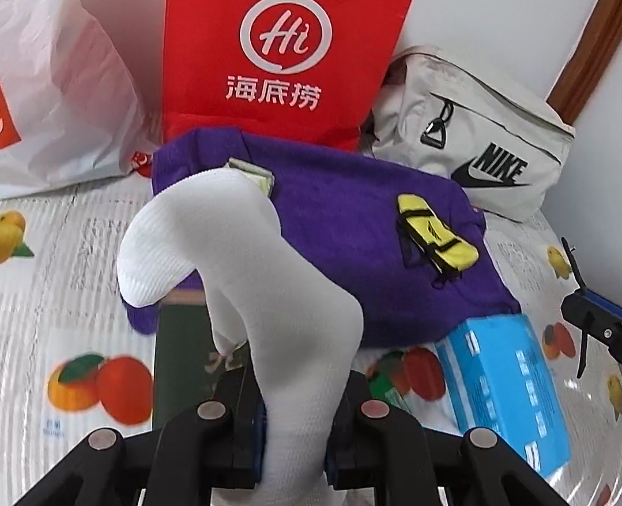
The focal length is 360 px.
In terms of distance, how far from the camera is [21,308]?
0.702 ft

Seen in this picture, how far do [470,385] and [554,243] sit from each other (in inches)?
16.07

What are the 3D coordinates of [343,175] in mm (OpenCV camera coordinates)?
(38, -90, 407)

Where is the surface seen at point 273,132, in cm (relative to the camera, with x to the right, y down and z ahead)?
(-4.0, -13.1, 37.2)

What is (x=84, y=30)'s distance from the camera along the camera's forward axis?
0.194 meters

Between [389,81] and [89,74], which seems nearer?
[89,74]

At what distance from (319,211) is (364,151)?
0.530 ft

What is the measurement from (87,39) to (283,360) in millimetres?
288

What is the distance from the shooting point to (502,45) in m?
0.463

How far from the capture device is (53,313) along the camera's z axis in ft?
0.732

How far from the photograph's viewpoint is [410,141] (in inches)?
16.33

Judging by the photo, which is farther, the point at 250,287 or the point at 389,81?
the point at 389,81

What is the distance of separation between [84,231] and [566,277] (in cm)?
64.9

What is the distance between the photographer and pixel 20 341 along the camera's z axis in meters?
0.200

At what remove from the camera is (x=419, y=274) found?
35.5 cm

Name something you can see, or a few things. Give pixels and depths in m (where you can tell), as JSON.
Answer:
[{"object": "blue tissue pack", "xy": [506, 381], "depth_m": 0.241}, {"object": "white sock", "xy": [250, 277], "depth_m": 0.077}, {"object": "fruit-print tablecloth", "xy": [7, 323], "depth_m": 0.202}, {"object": "white Miniso bag", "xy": [2, 41]}, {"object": "red paper bag", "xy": [285, 41], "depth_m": 0.288}]

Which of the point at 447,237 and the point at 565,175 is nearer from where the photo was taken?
the point at 447,237

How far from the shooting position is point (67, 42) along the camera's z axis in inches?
7.03
